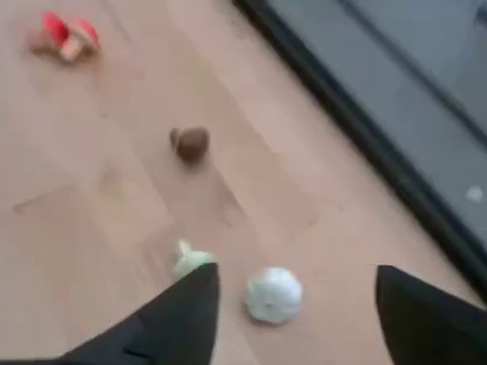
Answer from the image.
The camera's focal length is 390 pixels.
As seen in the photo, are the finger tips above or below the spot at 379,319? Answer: above
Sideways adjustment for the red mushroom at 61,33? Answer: left: 7.2 inches
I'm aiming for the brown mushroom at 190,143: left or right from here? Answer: left
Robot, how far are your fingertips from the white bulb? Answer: 4.8 inches
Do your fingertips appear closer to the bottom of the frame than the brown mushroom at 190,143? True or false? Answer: true
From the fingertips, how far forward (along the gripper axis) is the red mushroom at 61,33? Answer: 10.1 inches
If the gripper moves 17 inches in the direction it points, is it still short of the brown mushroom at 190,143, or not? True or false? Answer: false
